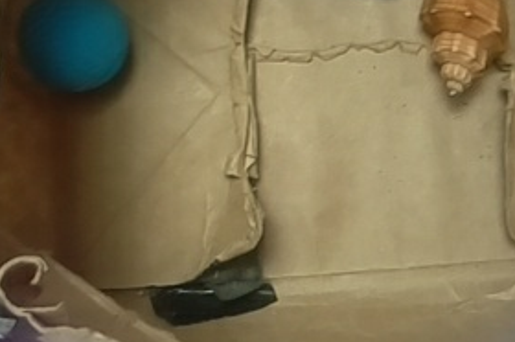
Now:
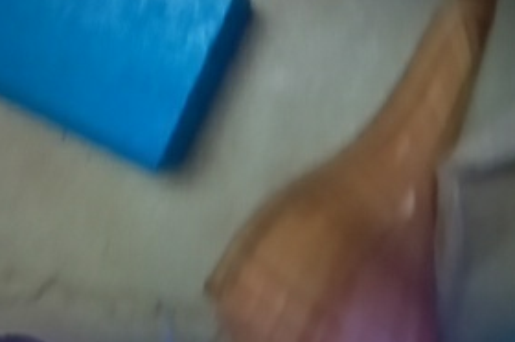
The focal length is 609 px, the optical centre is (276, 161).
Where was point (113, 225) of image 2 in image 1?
[369, 17]
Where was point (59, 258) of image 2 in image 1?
[351, 35]
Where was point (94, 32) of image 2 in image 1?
out of view
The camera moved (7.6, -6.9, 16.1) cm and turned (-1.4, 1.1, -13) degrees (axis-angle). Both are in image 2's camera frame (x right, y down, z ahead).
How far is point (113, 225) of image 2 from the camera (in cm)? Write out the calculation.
Same point in image 1: (369, 17)
Lens distortion: small
Without the rotation = (369, 17) rotated by (1.4, -1.1, 13) degrees = (389, 25)
Parallax in x = 389 - 113 = 276 px
Pixels from centre = 389 - 276 = 113 px
Depth = (focal length * move right - pixels from centre * move ahead) / parallax = (609 * 7.6 - 113 * 16.1) / 276 = (4628.4 - 1819.3) / 276 = 2809.1 / 276 = 10.2 cm
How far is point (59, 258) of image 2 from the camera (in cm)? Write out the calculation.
Same point in image 1: (351, 35)
Lens distortion: small
Without the rotation = (351, 35) rotated by (1.4, -1.1, 13) degrees = (368, 39)
Parallax in x = 368 - 59 = 309 px
Pixels from centre = 368 - 276 = 92 px
Depth = (focal length * move right - pixels from centre * move ahead) / parallax = (609 * 7.6 - 92 * 16.1) / 309 = (4628.4 - 1481.2) / 309 = 3147.2 / 309 = 10.2 cm
